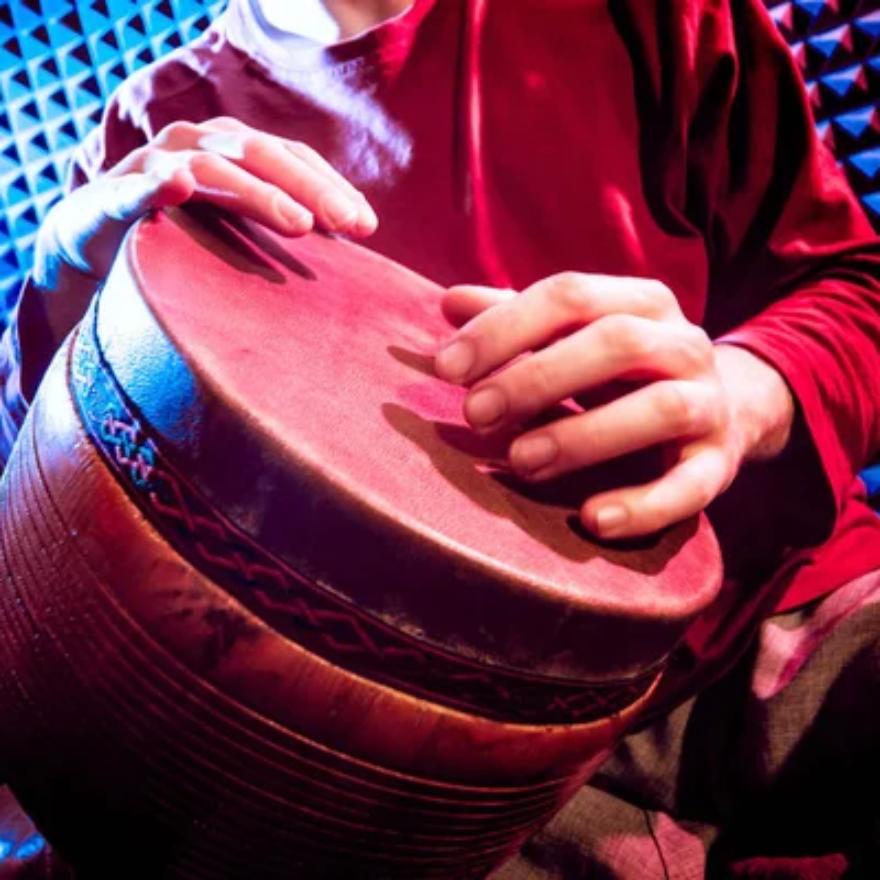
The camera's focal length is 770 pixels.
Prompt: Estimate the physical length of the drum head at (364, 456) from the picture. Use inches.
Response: Looks like 10.7 in.

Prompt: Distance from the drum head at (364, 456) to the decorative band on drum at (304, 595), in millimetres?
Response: I get 58 mm.

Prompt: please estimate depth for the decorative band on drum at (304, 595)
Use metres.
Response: Depth: 0.297 m.

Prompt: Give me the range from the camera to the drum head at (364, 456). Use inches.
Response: Its depth is about 12.2 in.

